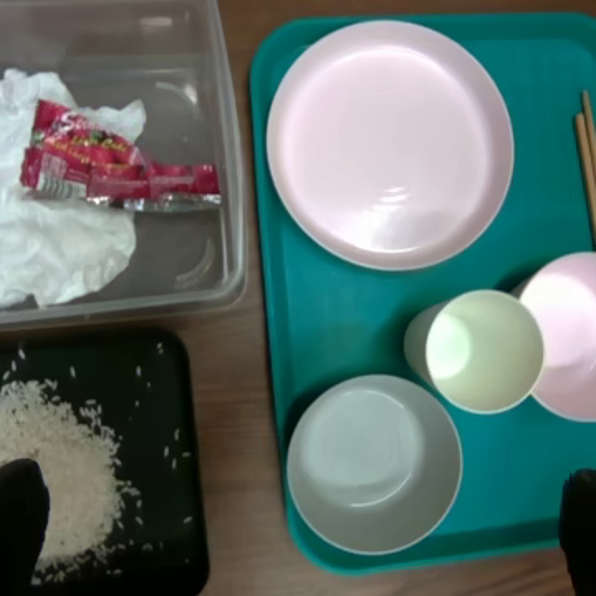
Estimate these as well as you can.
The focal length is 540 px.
[request] The teal tray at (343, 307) sits on which side of the fingers, left or right?
[reply] right
[request] Tell me whether the white cup at (472, 338) is left or right of the end effector.
[reply] right
[request] The white bowl at (376, 452) closer than 200 mm to the fingertips?
[reply] No
[request] gap between jaw tips and the red wrapper in mm?
[reply] 330
[request] Work out how far the teal tray is from the camera's viewpoint. Answer in mm.
[reply] 407
